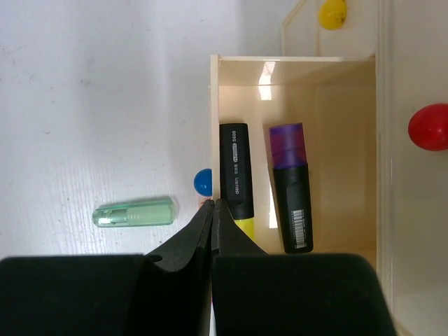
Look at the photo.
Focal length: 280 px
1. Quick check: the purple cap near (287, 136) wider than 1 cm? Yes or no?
yes
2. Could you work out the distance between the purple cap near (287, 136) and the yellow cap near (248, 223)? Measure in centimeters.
approximately 7.4 cm
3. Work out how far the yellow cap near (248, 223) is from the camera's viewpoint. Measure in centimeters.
approximately 21.9 cm
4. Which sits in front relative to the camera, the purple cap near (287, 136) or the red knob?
the red knob
